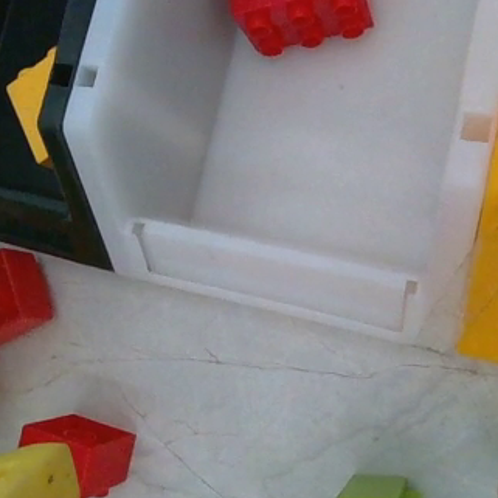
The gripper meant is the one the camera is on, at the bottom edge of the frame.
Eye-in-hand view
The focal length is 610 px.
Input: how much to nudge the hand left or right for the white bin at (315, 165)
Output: The left/right displacement of the white bin at (315, 165) relative to the tool tip is 1.3cm right.
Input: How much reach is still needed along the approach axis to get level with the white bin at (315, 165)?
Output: Looking down the gripper's axis, the fingertips are behind the white bin at (315, 165) by 15.8cm.
